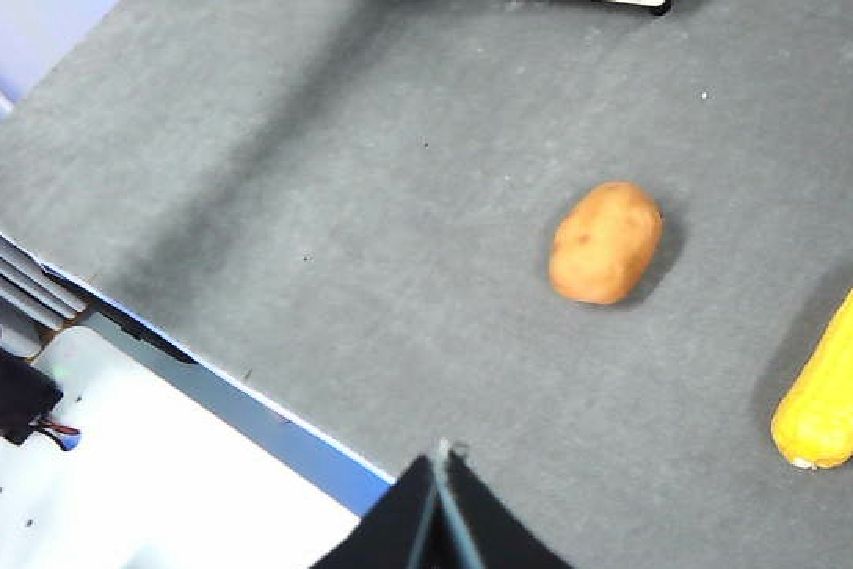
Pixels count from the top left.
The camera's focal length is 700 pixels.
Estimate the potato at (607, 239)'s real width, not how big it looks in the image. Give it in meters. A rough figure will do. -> Close to 0.06 meters.
